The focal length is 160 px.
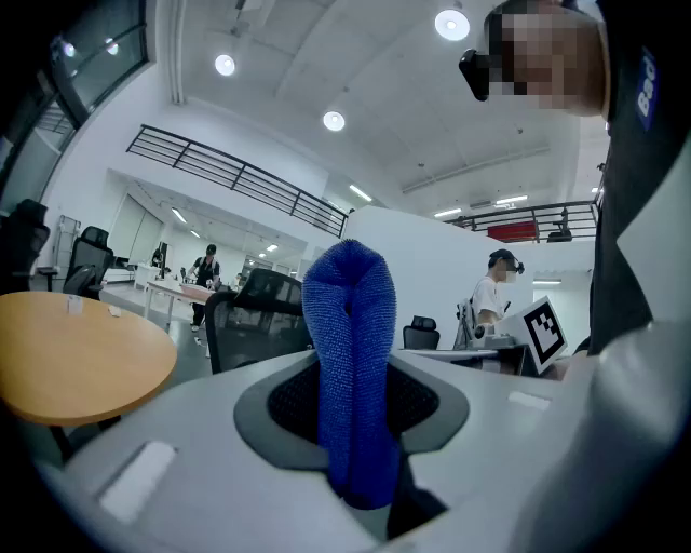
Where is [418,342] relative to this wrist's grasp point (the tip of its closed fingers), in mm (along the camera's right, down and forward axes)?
(894, 868, 1794)

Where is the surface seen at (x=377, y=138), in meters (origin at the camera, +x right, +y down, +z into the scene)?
(0.857, -3.919, 3.984)

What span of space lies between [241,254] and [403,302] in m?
6.039

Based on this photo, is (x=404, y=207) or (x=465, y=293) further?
(x=404, y=207)

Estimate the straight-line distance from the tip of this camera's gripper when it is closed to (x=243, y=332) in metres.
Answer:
0.663

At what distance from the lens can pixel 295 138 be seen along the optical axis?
3423 mm

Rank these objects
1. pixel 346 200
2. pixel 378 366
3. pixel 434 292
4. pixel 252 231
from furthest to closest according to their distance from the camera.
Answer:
pixel 346 200 → pixel 252 231 → pixel 434 292 → pixel 378 366

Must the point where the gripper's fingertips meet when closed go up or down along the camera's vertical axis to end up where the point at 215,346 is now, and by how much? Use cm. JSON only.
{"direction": "down", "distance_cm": 22.3}

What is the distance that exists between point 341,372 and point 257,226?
420.1 cm

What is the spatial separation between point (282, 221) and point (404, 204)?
5.026 meters

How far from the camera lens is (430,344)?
6.189ft

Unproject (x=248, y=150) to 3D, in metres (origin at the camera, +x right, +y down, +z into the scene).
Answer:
(-2.437, -2.970, 3.081)

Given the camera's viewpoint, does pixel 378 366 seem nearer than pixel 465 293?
Yes

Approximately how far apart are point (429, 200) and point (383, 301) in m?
7.455

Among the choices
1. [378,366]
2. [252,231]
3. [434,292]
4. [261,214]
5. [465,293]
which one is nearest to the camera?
[378,366]

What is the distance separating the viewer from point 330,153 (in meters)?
4.061

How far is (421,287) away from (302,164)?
434.1cm

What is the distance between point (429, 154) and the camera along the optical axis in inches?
159.15

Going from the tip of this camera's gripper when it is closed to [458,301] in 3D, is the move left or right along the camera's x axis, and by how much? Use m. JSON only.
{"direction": "right", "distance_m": 1.438}

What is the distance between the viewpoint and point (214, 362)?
449 millimetres

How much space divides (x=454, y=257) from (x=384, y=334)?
249.9 cm

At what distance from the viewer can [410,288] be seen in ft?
8.093

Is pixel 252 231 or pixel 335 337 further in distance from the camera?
pixel 252 231

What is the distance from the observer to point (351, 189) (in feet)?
17.947

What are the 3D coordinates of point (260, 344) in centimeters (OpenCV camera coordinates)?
(-37.6, 31.2, 61.8)

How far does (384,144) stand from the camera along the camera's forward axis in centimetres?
411.9

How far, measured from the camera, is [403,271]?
266.6 centimetres
